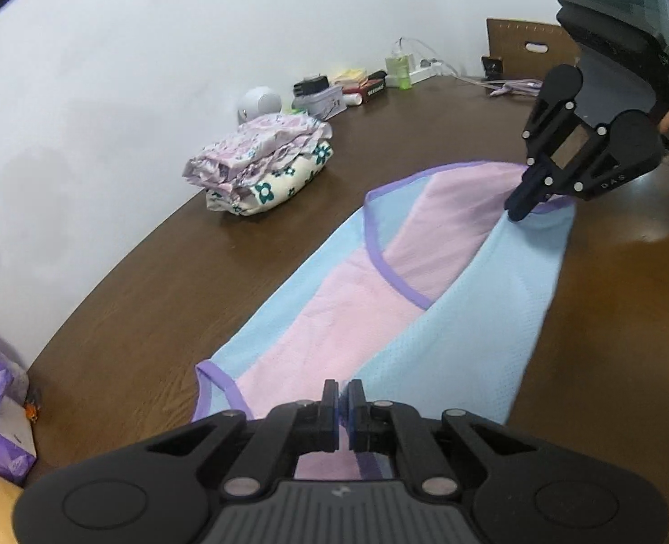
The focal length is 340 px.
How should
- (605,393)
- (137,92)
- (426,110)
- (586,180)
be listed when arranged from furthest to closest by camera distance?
(426,110), (137,92), (586,180), (605,393)

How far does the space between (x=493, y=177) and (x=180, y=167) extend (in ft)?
1.669

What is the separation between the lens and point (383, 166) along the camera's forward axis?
17.56 inches

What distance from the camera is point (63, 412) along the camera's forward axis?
0.894 feet

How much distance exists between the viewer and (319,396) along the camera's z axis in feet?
0.704

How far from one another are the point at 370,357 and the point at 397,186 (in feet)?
0.752

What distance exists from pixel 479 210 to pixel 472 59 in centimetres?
142.2

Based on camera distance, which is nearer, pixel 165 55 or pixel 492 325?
pixel 492 325

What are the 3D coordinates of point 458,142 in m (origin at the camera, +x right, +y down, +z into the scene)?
(0.183, -0.200, 0.457)

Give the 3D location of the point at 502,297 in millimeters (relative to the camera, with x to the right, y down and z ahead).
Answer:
(127, 17, 231)

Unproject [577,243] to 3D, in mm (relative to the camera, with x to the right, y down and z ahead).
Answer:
(226, -33, 253)

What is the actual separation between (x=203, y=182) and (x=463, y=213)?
31.6 centimetres

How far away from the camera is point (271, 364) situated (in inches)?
9.60

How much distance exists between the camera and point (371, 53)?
2.707 ft

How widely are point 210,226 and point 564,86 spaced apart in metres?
0.455

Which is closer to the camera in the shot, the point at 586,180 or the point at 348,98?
the point at 586,180

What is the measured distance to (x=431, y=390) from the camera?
0.196 meters

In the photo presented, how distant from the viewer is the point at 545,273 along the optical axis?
0.238 m

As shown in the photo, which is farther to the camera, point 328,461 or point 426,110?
point 426,110

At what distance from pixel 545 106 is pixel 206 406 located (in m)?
0.371

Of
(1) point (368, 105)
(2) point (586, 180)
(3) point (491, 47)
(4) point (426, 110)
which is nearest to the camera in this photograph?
(2) point (586, 180)

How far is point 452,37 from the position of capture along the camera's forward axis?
1.118m

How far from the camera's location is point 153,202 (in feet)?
1.724
